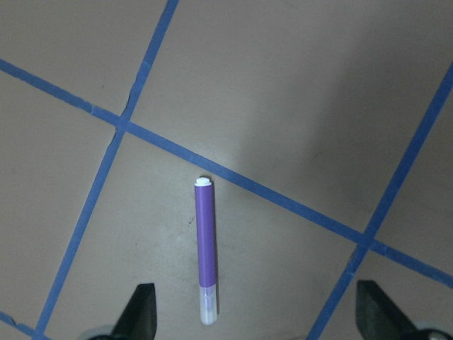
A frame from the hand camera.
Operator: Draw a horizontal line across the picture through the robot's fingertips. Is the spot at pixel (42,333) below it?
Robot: yes
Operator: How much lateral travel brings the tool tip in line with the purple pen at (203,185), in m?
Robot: left by 0.035 m
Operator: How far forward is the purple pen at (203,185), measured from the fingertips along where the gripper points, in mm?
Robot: 132 mm
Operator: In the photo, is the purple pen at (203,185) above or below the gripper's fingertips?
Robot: above
